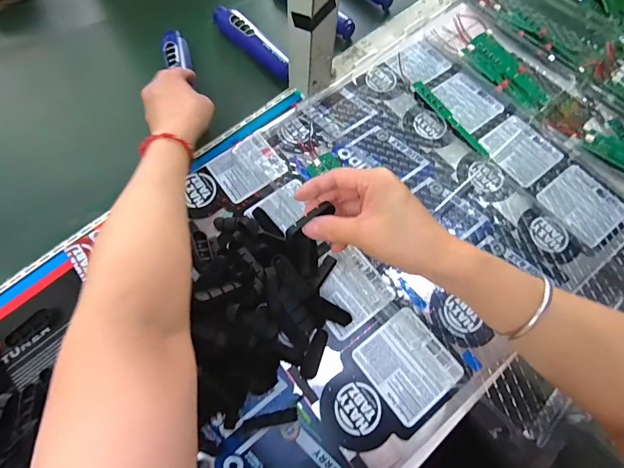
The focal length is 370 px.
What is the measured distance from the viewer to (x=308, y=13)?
14.64 inches

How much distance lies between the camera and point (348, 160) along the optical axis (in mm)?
459

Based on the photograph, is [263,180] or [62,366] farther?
[263,180]

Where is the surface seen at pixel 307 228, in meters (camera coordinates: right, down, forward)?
(-0.004, -0.006, 0.322)

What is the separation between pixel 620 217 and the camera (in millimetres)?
440

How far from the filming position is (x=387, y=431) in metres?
0.352

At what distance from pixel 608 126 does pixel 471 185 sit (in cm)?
22.0

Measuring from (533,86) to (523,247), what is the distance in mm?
241

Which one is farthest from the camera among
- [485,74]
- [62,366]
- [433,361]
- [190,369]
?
[485,74]

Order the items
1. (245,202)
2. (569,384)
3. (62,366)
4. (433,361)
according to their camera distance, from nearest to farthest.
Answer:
1. (62,366)
2. (569,384)
3. (433,361)
4. (245,202)

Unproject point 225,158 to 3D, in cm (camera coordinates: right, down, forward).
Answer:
(-10.6, -9.3, 44.9)

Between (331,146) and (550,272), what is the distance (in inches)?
11.29

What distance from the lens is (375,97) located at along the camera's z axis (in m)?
0.498

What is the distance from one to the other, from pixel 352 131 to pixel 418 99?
106 mm

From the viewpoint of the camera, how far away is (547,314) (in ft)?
0.926

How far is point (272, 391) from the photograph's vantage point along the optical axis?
36.7 cm

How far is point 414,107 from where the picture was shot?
493mm

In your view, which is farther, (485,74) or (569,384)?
(485,74)

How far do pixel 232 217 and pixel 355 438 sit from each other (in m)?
0.252

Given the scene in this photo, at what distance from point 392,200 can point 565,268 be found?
25.8 cm

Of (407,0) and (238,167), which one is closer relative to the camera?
(238,167)

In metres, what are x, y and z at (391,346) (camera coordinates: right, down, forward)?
(0.080, 0.112, 0.381)

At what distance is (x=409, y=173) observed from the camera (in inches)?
17.99
